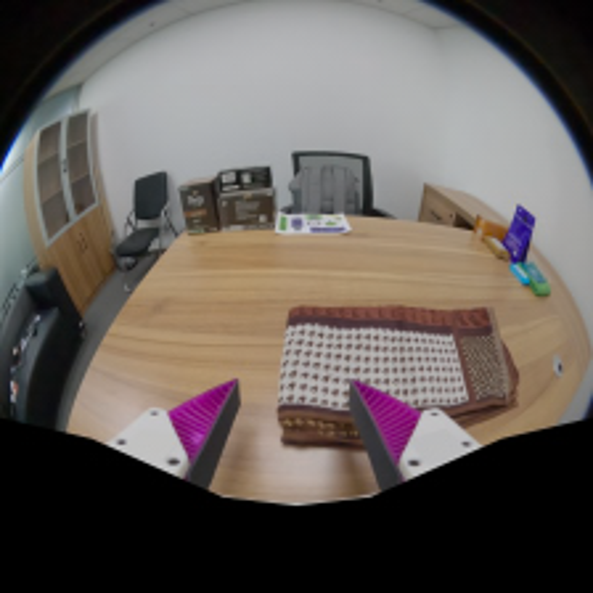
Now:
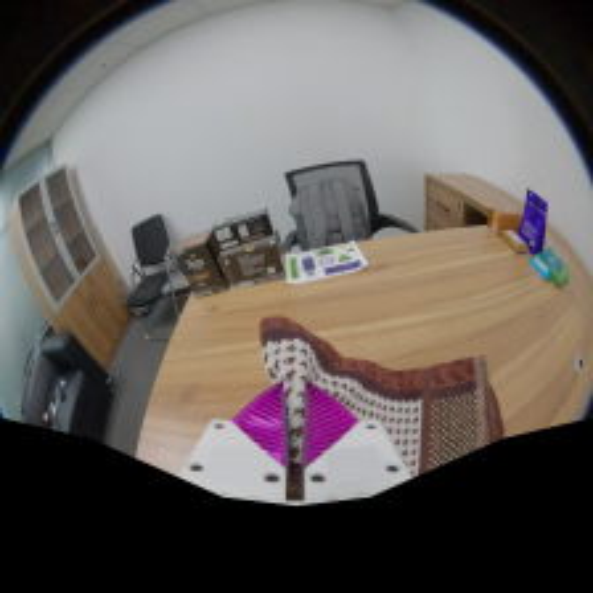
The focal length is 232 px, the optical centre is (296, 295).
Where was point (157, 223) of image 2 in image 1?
[161, 180]
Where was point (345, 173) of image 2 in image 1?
[348, 164]
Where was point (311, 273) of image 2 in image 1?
[297, 229]
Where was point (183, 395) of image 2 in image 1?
[155, 307]
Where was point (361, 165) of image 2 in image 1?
[365, 160]
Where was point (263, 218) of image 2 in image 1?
[266, 170]
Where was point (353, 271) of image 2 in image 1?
[336, 233]
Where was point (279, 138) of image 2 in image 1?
[294, 123]
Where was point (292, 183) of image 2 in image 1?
[297, 163]
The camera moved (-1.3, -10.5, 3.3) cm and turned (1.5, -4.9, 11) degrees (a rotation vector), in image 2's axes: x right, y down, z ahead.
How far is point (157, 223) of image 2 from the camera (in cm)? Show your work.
Same point in image 1: (161, 180)
Lens distortion: too large to triangulate
Depth ≈ 148.1 cm
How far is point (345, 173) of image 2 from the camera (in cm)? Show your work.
Same point in image 1: (348, 164)
Lens distortion: too large to triangulate
Depth ≈ 100.6 cm
